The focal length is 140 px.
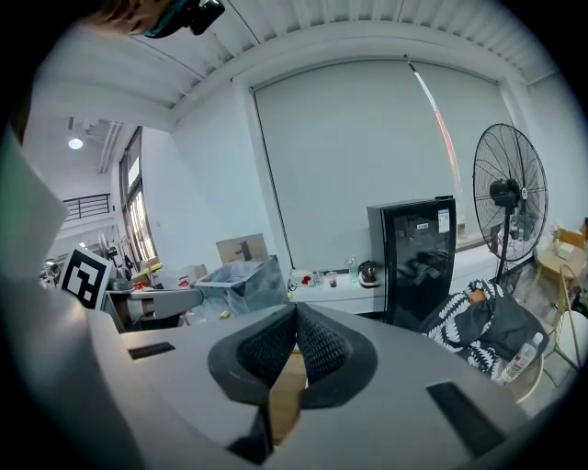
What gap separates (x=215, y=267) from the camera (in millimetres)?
1475

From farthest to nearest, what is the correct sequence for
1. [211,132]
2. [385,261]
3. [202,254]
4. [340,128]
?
[202,254] > [211,132] > [340,128] > [385,261]

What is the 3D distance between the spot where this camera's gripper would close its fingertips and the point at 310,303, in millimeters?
1292

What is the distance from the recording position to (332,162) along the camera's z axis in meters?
1.107

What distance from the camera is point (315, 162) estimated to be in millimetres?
1145

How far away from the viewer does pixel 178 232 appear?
1.558 m

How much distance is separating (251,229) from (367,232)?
105.7 cm

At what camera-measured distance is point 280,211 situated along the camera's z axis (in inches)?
52.73

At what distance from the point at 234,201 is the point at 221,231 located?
359mm

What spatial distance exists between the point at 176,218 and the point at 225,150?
116.4 centimetres

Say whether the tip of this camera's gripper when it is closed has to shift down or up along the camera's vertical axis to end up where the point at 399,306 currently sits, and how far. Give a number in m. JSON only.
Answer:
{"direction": "down", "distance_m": 0.342}

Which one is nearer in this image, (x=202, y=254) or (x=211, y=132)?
(x=211, y=132)

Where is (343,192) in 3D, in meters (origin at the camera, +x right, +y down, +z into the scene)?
(0.407, -0.393, 1.141)

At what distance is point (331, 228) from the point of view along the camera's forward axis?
48.80 inches

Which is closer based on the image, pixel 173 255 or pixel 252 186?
pixel 252 186

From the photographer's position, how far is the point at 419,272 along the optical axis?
21.89 inches

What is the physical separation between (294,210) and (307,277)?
0.640m

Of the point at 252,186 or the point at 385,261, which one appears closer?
the point at 385,261

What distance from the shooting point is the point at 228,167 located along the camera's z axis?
1.161 m

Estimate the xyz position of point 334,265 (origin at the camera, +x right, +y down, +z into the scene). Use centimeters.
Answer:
(37.6, 28.0, 131.2)

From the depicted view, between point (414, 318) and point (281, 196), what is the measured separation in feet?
4.690

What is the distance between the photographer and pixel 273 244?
118.4cm

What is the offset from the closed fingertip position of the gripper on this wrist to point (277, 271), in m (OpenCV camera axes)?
(-0.151, 0.238, 1.046)

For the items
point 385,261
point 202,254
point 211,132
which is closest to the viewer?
point 385,261

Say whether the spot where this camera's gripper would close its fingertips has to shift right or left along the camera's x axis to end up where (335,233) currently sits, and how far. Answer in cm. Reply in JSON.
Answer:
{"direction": "right", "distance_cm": 36.8}

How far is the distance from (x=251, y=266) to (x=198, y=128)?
1.690 metres

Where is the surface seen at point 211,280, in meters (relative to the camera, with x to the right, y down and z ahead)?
(-0.684, 0.350, 0.989)
